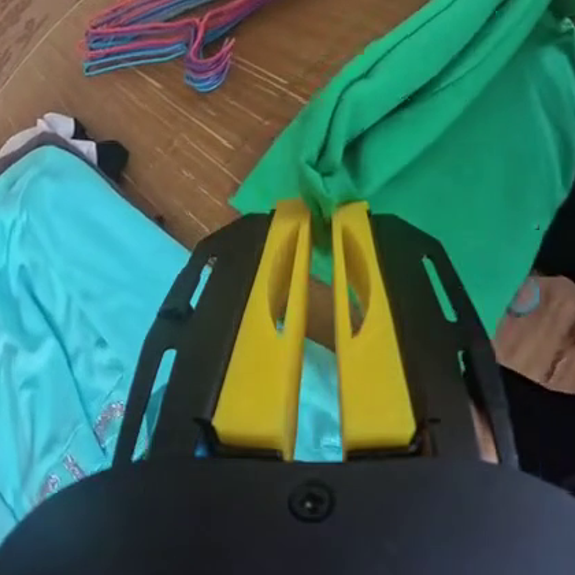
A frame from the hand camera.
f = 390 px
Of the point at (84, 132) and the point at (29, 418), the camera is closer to the point at (29, 418).
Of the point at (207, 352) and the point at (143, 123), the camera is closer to the point at (207, 352).
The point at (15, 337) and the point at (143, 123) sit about 0.356 m from each other.
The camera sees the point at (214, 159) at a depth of 0.481 m.
